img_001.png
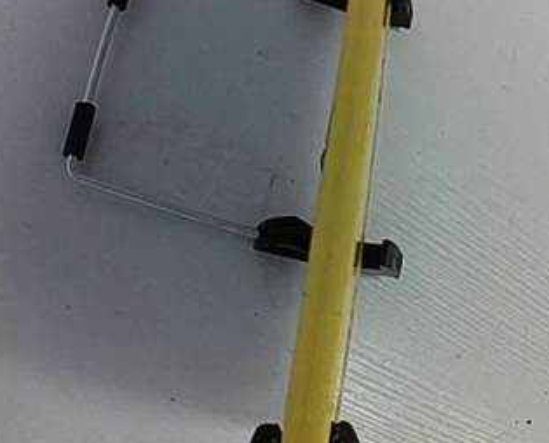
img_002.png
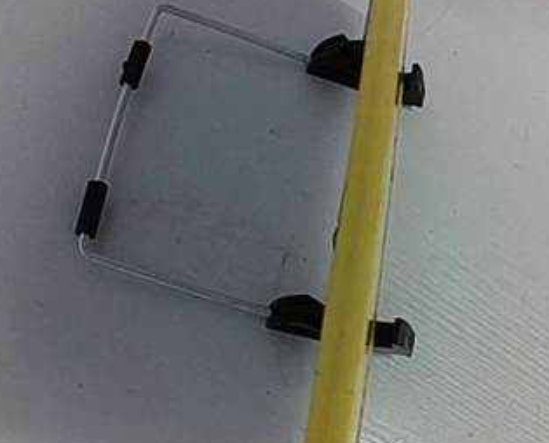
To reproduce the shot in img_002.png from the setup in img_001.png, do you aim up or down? Up
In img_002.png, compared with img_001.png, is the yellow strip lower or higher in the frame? Lower
